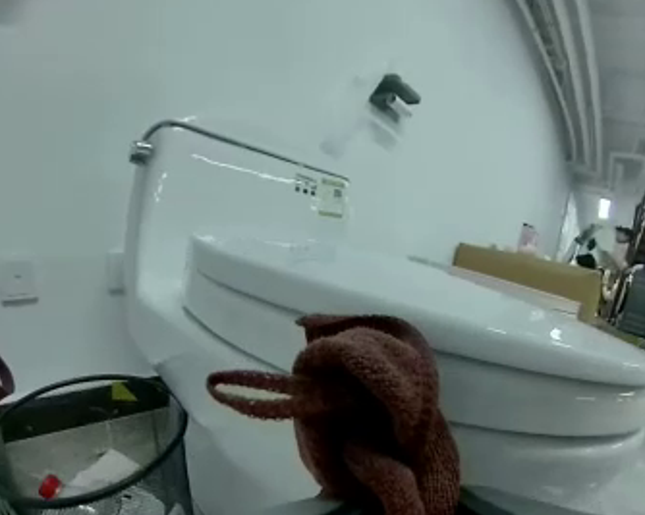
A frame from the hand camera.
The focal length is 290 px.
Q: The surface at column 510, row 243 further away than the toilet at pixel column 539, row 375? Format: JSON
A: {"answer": true}
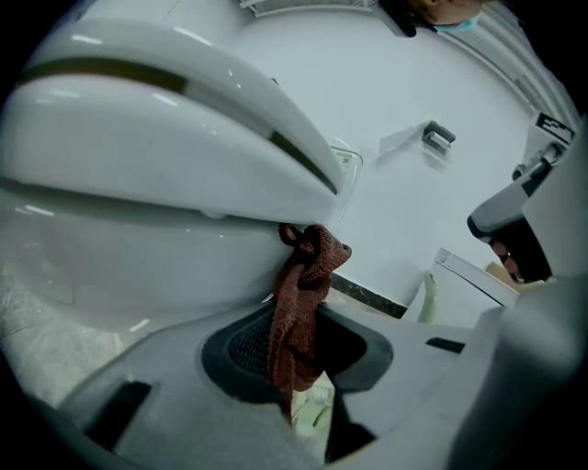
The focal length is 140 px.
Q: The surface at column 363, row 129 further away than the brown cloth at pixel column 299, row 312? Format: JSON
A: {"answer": true}
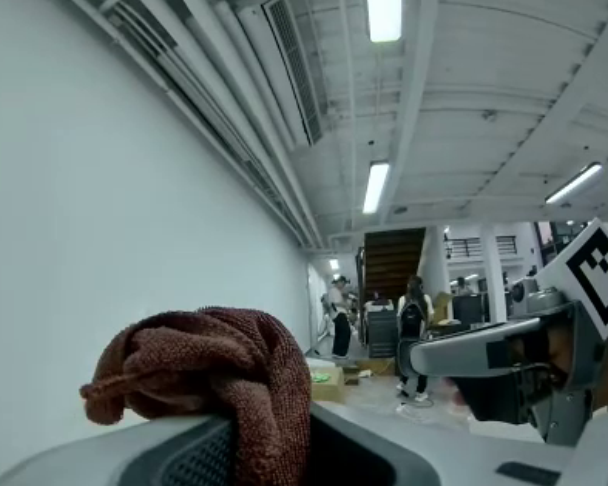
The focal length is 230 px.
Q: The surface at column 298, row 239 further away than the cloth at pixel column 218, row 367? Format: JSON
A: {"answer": true}
